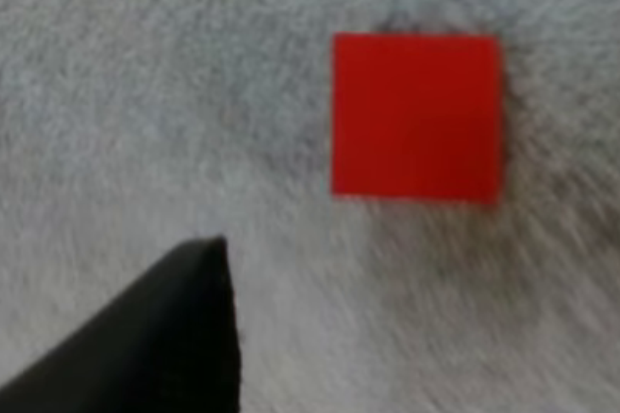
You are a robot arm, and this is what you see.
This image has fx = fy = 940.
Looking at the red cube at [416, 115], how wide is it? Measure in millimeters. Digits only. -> 41
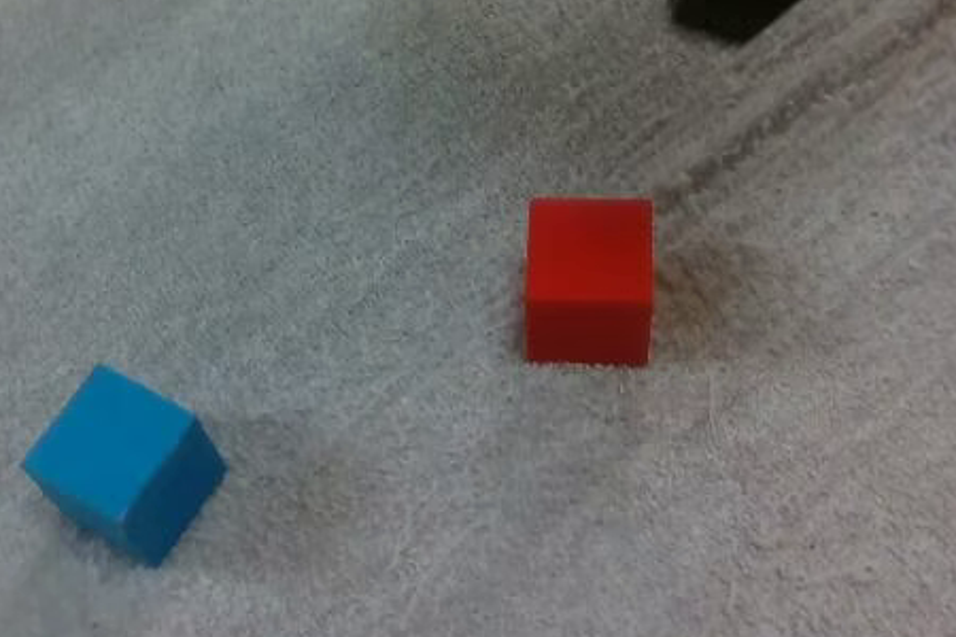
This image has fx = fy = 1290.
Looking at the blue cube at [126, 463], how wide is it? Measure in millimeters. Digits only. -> 40
